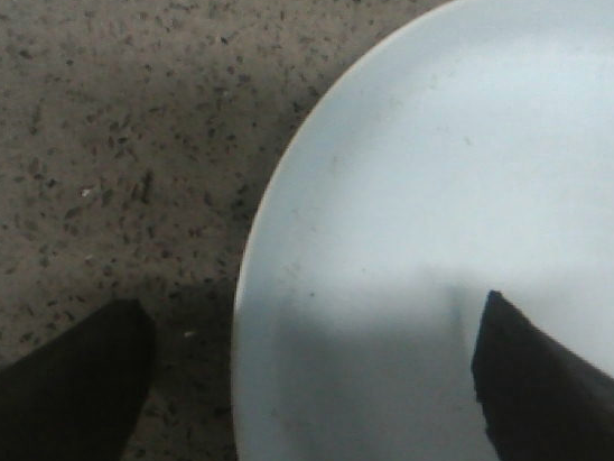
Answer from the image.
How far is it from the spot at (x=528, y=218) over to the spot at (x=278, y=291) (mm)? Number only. 73
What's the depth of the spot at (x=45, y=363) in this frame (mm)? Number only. 85
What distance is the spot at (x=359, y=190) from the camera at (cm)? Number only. 14.1
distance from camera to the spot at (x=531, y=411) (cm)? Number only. 9.3
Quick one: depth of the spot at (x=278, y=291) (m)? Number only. 0.129
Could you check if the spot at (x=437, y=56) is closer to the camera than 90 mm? No.
